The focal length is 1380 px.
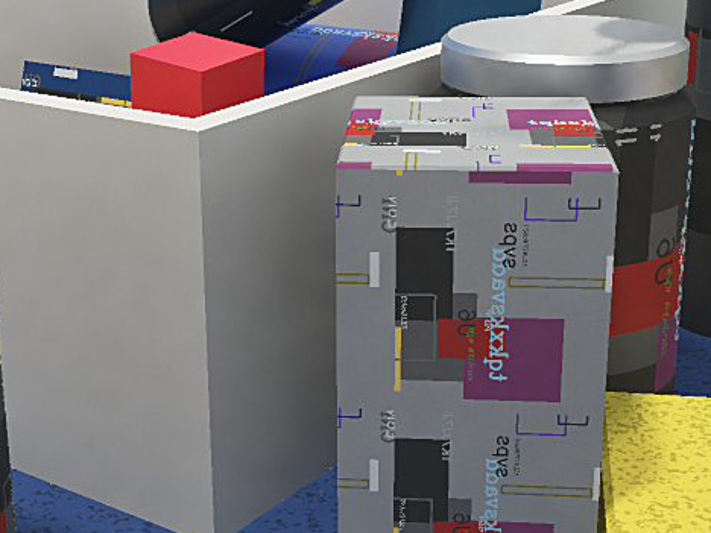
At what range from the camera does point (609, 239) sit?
1.041 ft

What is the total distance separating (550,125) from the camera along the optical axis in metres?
0.350

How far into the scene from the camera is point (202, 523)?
388 millimetres

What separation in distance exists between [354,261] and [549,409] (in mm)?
58

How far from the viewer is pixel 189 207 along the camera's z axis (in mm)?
357

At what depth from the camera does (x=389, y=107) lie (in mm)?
370

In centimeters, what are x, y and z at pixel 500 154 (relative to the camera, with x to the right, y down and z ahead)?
(3.4, -2.6, 32.4)

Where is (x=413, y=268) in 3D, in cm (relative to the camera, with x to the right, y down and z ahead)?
(1.3, 0.0, 32.2)

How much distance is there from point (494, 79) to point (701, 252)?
16.5 centimetres

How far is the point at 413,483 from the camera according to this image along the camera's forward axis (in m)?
0.341

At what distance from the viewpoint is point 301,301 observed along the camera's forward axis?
0.402 meters

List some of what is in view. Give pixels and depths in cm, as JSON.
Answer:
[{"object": "box", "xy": [471, 357], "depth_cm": 32.9}]

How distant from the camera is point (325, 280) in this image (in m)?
0.410
